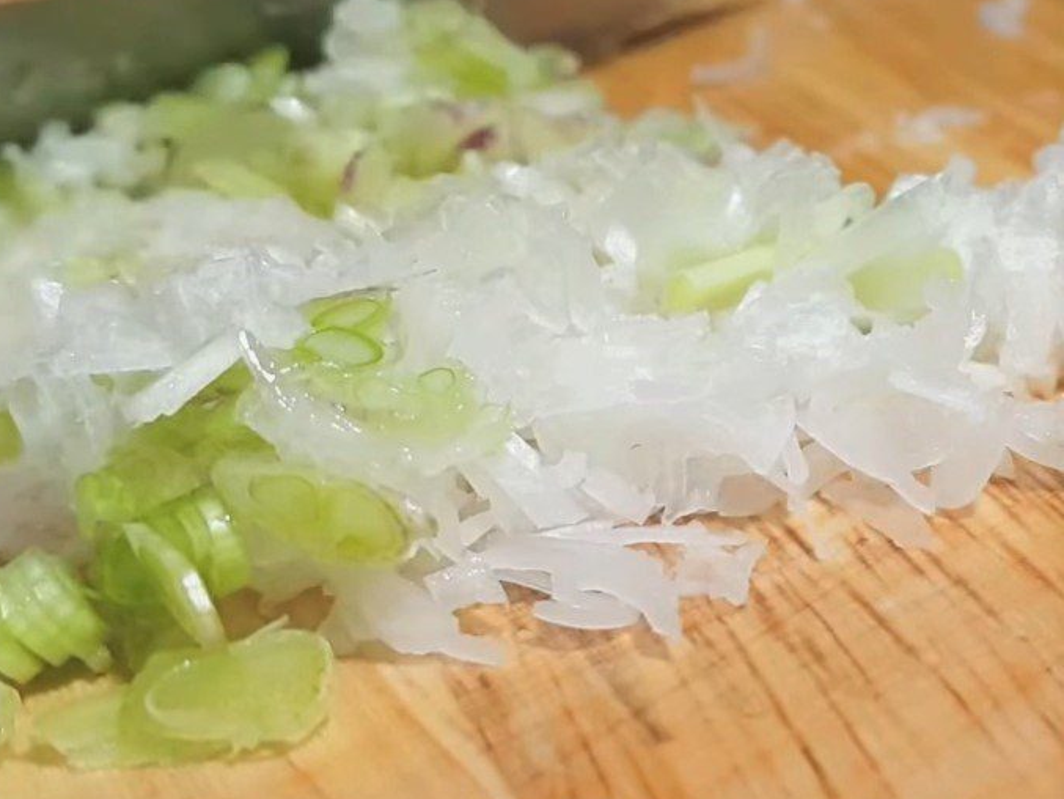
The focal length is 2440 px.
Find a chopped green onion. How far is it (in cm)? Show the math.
Location: (233, 692)
Edges: (121, 713), (330, 675)
Span in the image = sqrt((330 - 121)**2 + (713 - 675)**2) = 212 px
Physical span ~ 1.4 cm
Depth = focal length * physical span / span in the image = 2440 * 1.4 / 212 = 16.1 cm
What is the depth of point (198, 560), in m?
0.171
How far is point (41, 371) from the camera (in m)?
0.180
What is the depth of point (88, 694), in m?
0.170
